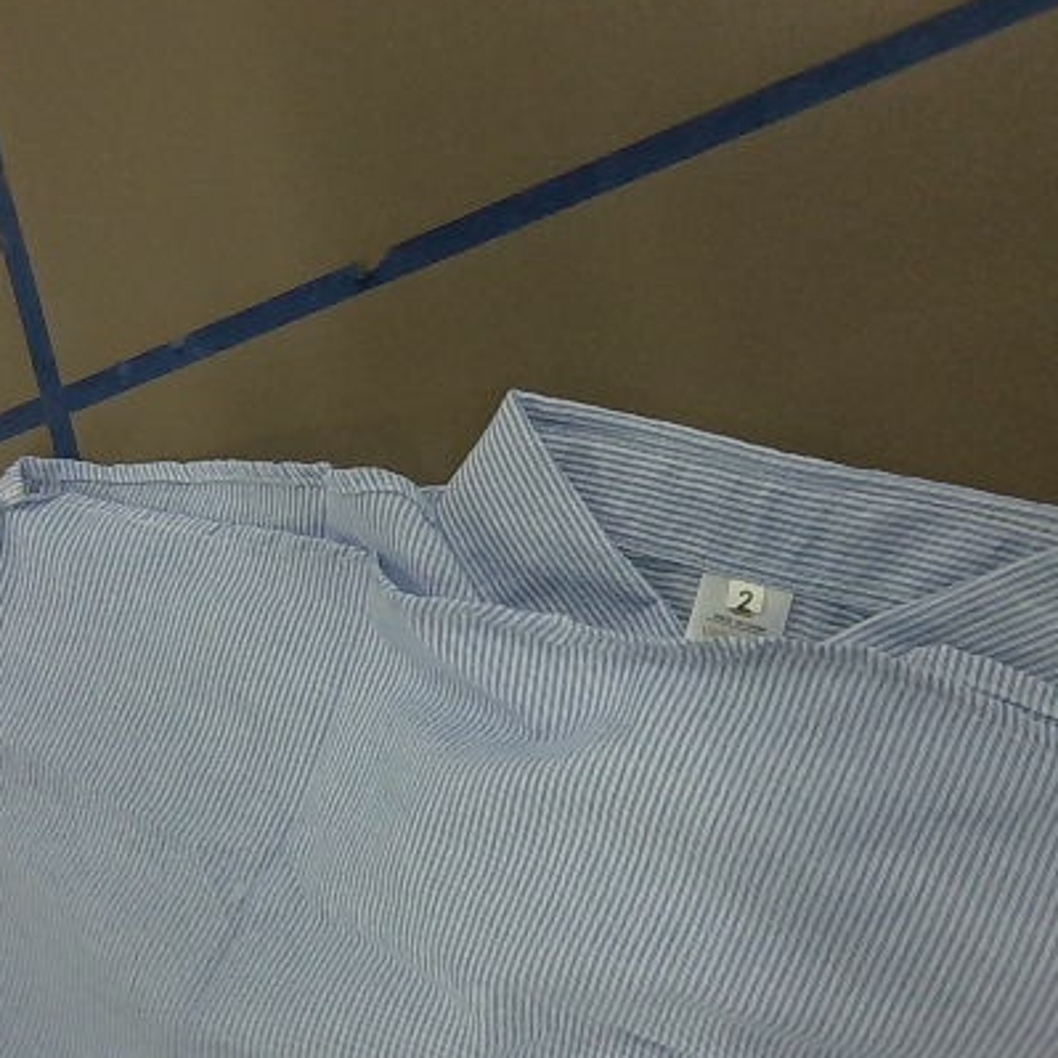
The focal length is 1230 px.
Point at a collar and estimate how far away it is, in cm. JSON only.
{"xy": [571, 489], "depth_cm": 34.4}
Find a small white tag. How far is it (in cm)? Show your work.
Pixel: (730, 608)
Endpoints: (692, 604), (783, 622)
Apparent size = sqrt((783 - 692)^2 + (622 - 604)^2) = 93 px
Real size: about 2.5 cm
Depth = focal length * real size / apparent size = 1230 * 2.5 / 93 = 33.1 cm
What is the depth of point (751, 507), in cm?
33.8
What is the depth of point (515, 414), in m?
0.350
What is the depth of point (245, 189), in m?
0.389
